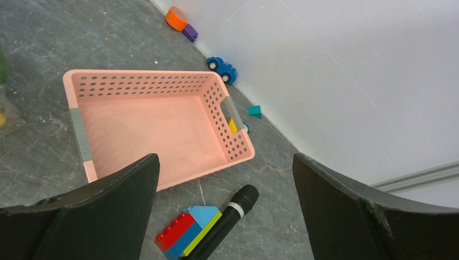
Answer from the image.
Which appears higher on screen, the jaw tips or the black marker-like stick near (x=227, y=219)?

the jaw tips

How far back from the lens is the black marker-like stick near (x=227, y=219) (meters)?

0.430 m

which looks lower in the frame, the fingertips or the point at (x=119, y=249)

the point at (x=119, y=249)

